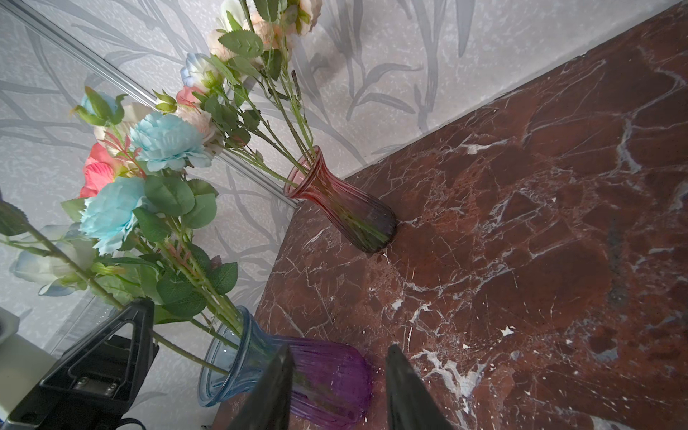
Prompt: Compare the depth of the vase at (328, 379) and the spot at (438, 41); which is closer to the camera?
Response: the vase at (328, 379)

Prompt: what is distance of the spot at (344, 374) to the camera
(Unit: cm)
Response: ~34.8 cm

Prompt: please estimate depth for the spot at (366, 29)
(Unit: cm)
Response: ~46.9 cm

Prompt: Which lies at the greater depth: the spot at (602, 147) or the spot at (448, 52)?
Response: the spot at (448, 52)

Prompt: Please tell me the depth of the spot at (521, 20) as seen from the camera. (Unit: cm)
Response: ~39.6 cm

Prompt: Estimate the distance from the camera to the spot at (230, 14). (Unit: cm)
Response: ~38.9 cm

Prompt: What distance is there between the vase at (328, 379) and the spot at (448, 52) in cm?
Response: ~56.6 cm

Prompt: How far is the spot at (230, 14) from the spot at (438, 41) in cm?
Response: ~36.6 cm

